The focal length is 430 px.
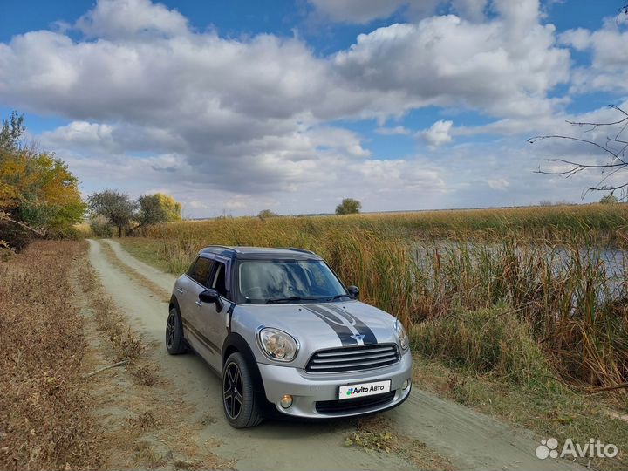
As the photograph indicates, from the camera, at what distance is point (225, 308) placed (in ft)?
15.3

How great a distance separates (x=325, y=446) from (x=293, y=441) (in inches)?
11.6

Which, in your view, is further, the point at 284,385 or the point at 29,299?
the point at 29,299

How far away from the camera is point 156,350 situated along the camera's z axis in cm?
681

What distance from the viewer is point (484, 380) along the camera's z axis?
5.49 metres

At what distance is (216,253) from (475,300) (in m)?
4.45

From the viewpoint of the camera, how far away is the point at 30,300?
8164 mm

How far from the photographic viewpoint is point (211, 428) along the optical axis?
4.09m

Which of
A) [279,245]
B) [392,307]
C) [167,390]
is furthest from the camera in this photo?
[279,245]

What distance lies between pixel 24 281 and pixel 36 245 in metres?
18.2

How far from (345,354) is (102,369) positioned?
146 inches

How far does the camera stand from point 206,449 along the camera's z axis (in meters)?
3.69

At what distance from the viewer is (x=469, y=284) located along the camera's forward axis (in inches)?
300

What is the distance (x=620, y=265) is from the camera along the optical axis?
20.5ft

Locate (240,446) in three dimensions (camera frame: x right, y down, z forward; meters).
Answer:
(-0.65, 1.85, 3.73)

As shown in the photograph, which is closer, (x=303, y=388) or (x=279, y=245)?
(x=303, y=388)

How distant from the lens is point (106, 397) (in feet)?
15.8

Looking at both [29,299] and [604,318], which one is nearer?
[604,318]

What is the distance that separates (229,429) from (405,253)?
546cm

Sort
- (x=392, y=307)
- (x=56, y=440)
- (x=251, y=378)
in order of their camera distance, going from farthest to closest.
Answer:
(x=392, y=307) > (x=251, y=378) > (x=56, y=440)

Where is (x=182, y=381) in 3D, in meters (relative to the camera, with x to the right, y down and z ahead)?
(-1.66, 1.85, 5.39)

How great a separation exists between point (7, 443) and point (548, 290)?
22.6ft

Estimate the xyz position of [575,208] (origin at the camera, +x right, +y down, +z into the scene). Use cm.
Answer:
(1045, -106, 1705)
